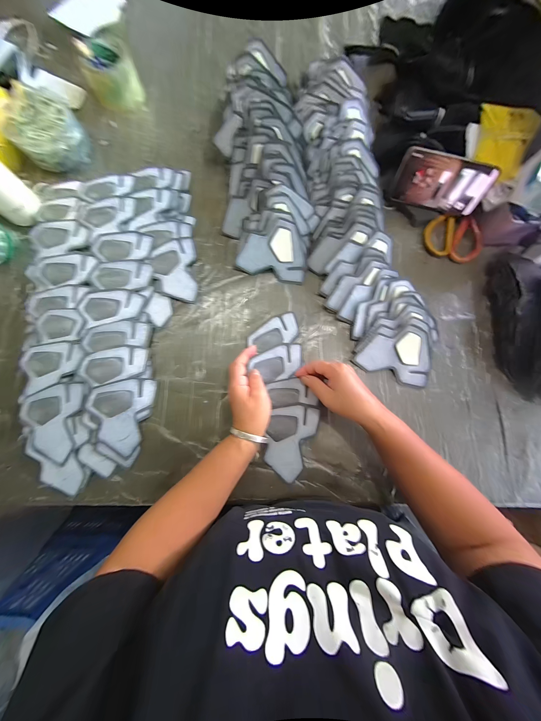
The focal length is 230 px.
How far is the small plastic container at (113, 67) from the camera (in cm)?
47.0
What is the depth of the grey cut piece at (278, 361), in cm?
38.9
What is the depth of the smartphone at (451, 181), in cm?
40.7
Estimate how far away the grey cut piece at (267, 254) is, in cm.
41.1
